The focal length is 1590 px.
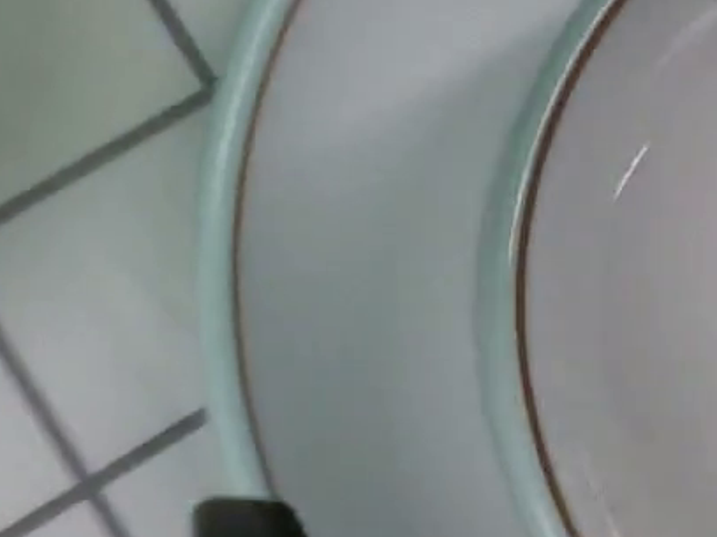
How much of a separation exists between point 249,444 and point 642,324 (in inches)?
2.77

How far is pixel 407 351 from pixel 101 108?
6.1 cm

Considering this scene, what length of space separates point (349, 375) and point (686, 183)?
6.7 centimetres

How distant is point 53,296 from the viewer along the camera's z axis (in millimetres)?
245

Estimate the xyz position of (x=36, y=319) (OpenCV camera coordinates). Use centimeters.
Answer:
(-5.0, 0.8, 24.4)

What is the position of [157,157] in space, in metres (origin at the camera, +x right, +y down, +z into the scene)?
(-0.031, -0.018, 0.251)

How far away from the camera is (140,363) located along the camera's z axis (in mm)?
249

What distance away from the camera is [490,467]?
25.4 cm

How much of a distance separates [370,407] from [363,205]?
0.031 metres

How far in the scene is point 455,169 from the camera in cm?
25.6

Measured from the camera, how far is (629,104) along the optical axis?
26.8cm

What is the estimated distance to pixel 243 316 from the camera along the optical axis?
0.236m

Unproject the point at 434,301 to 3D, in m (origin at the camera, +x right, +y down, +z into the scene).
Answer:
(0.011, 0.005, 0.253)

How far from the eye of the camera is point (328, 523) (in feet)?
0.789

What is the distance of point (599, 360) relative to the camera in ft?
0.864

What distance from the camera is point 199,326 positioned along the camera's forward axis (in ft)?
0.813

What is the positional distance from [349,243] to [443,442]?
34mm
